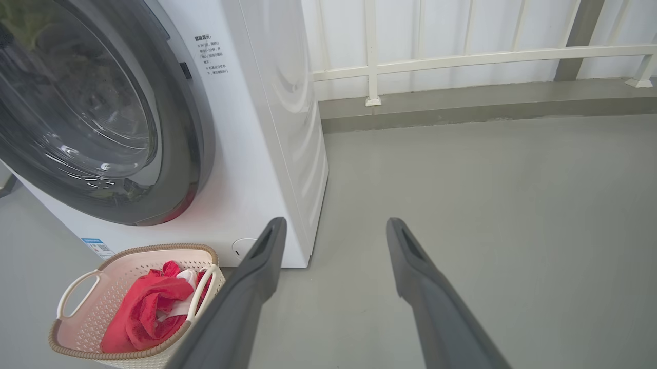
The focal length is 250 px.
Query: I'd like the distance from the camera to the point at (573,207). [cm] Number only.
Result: 57.0
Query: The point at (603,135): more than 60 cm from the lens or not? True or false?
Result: True.
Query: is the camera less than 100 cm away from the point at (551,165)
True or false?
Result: True.
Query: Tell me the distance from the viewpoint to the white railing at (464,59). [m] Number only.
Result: 0.977
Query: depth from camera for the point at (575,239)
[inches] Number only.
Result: 19.7
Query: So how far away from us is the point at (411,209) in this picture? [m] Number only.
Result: 0.654
